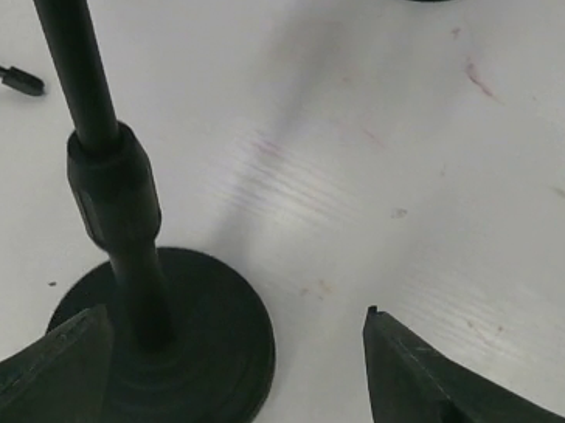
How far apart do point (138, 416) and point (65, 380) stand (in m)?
0.182

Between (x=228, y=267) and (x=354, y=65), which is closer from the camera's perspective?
(x=228, y=267)

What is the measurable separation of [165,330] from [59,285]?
0.273 ft

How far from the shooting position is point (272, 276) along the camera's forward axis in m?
0.332

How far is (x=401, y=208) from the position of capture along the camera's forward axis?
348mm

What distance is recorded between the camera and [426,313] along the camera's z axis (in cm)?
32.9

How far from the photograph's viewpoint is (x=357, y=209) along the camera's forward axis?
34.7 centimetres

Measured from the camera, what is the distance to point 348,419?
1.016 ft

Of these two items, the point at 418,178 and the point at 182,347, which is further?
the point at 418,178

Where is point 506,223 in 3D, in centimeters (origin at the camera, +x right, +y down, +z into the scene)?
(12.7, 0.7, 34.7)

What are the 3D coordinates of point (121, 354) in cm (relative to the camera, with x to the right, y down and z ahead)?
(-7.8, 7.0, 29.0)

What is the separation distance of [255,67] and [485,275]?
181 mm

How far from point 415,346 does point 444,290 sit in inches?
8.91

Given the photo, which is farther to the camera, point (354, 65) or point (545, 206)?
point (354, 65)

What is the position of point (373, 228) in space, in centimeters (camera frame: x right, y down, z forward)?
(5.1, 1.0, 34.3)

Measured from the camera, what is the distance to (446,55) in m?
0.381

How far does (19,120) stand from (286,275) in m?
0.182

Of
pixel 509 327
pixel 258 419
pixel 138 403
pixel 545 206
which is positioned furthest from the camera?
pixel 545 206

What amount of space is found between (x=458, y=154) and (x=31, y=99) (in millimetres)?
254

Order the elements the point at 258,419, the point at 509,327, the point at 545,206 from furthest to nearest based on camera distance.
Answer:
the point at 545,206
the point at 509,327
the point at 258,419

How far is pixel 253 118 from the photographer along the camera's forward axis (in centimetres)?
36.2

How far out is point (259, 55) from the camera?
37.6cm

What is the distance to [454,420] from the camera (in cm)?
8.3
